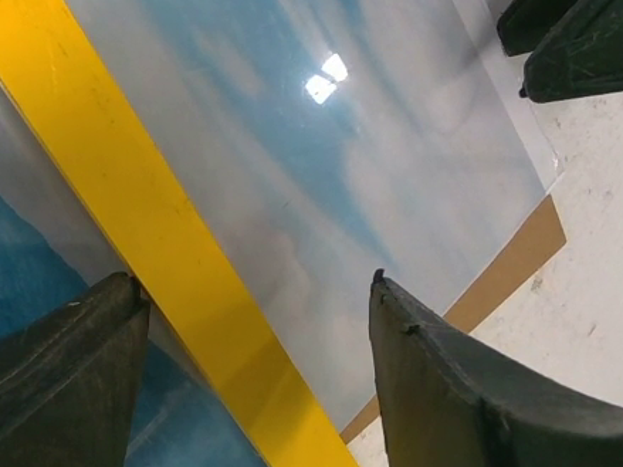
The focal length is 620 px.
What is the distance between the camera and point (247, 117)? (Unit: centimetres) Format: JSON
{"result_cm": 17.3}
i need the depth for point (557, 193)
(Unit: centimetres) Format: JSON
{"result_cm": 25.0}
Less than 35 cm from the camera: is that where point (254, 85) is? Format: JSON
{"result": true}
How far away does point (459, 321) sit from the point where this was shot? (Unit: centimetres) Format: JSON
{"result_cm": 22.5}
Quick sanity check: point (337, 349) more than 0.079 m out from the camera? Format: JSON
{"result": true}
